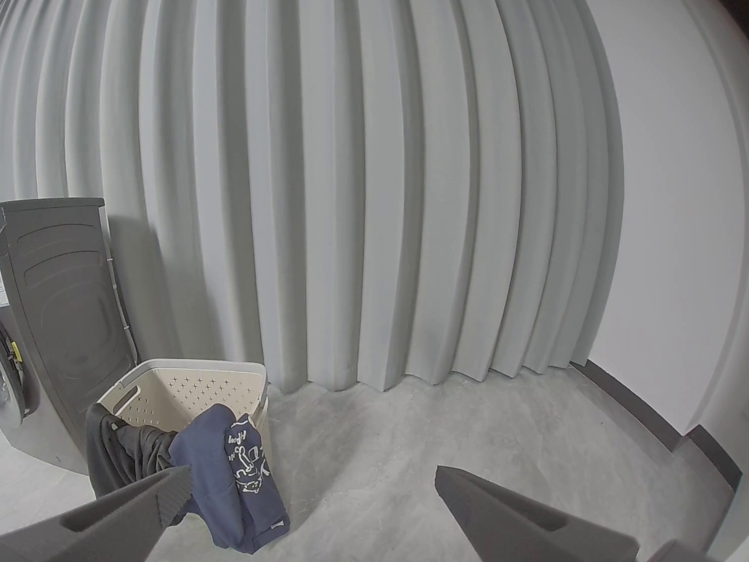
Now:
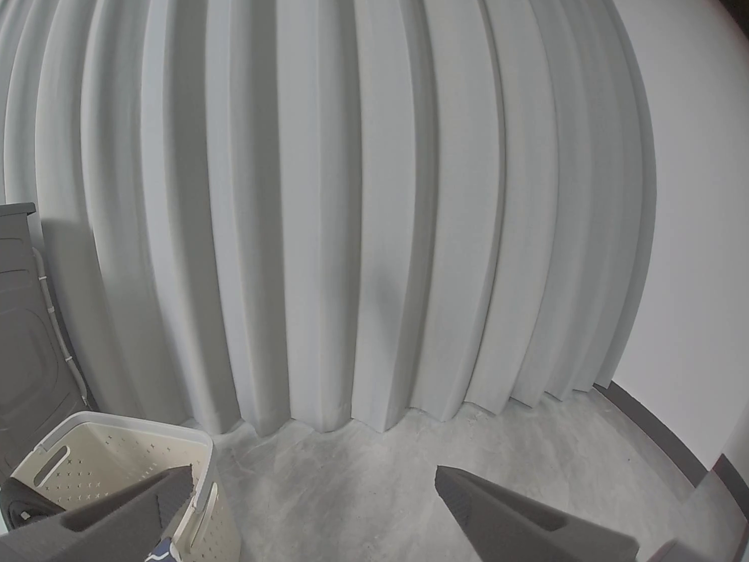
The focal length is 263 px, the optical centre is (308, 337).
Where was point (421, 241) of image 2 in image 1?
[410, 237]
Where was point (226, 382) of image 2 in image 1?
[256, 349]
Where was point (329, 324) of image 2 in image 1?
[341, 300]
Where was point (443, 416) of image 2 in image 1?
[433, 380]
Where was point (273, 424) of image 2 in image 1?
[294, 383]
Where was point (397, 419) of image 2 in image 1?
[395, 382]
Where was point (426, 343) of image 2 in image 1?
[417, 318]
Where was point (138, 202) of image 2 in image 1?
[190, 203]
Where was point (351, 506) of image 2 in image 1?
[359, 443]
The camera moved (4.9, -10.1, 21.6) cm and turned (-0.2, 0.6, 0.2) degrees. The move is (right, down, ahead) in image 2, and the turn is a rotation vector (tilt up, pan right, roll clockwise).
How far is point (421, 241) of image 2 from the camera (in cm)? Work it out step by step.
Same point in image 1: (410, 237)
Lens distortion: too large to triangulate
Estimated depth: about 62.6 cm
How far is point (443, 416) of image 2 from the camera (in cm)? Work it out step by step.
Same point in image 1: (433, 380)
Lens distortion: too large to triangulate
Estimated depth: about 85.4 cm
